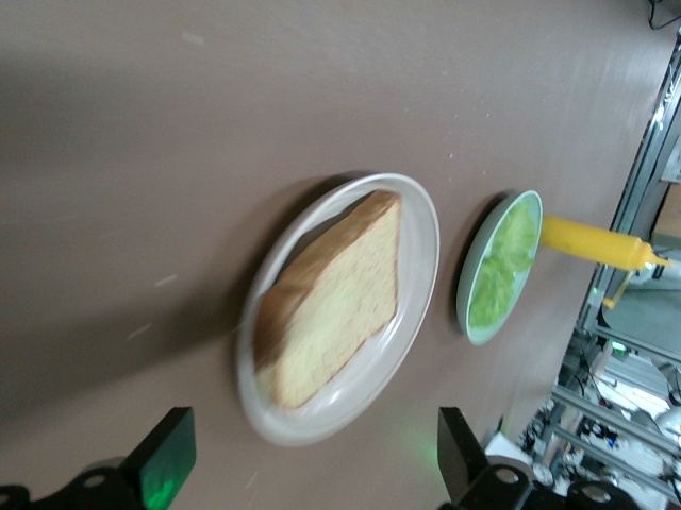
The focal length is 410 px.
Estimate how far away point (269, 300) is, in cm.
22.1
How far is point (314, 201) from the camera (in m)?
0.261
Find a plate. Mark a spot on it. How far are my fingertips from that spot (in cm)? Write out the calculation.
Where the fingertips would meet: at (318, 415), depth ≈ 16.4 cm
Plate: at (348, 393), depth ≈ 34.1 cm
Ahead = object depth − fingertip depth = 34.1 − 16.4 = 17.7 cm
Right of the fingertips ≈ 1.4 cm
Down from the fingertips ≈ 4.9 cm
Total distance = √(ahead² + right² + down²) = √(17.7² + 1.4² + 4.9²) = 18.4 cm
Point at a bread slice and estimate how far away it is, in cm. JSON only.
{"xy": [332, 300], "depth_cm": 25.1}
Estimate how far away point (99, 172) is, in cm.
16.6
